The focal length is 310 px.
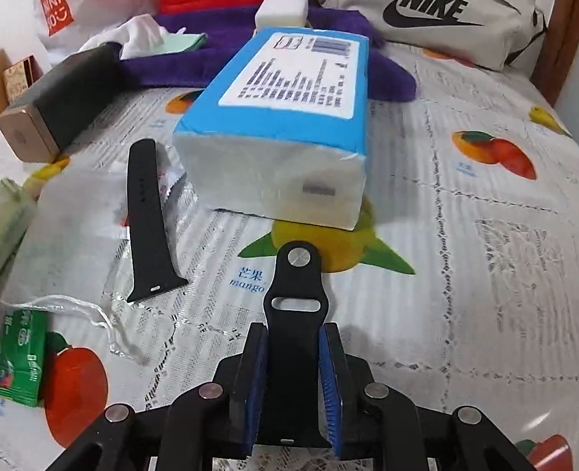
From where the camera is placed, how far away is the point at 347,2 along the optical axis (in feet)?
1.092

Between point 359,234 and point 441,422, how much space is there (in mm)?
108

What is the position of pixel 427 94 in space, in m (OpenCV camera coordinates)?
(0.136, -0.143, 0.261)

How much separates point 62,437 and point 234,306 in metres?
0.114

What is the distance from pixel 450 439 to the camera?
0.059 m

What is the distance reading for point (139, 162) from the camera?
18.8 centimetres

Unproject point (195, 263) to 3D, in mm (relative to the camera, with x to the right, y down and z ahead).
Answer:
(-47, 14, 150)

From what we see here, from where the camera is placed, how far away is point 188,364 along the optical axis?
119 mm

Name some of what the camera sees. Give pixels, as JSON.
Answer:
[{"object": "clear plastic bag", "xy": [73, 243]}]

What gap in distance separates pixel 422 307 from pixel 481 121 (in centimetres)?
21.4

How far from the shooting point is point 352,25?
0.290m

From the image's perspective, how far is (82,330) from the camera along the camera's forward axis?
0.127 m

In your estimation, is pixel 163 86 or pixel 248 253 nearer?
pixel 248 253

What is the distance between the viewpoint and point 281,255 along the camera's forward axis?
0.146 m

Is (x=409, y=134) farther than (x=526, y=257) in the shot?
Yes

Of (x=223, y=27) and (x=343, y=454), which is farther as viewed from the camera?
(x=223, y=27)

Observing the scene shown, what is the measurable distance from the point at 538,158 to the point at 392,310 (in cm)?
22.7

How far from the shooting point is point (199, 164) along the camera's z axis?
14.2 centimetres
